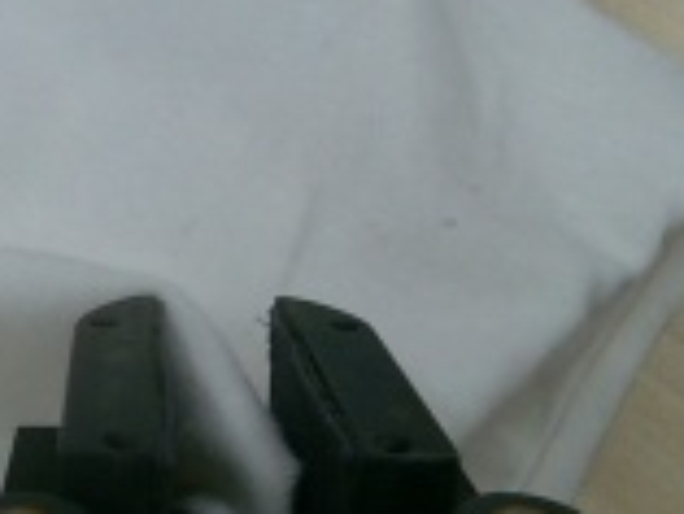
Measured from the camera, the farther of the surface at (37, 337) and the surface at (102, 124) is the surface at (102, 124).
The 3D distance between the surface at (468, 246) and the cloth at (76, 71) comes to 8cm.
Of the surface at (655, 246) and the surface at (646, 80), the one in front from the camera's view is the surface at (655, 246).
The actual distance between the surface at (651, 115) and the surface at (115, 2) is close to 11cm.
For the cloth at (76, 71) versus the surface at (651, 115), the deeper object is the surface at (651, 115).
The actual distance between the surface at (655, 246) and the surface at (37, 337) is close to 11cm.
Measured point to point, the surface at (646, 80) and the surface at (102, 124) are 11cm apart.
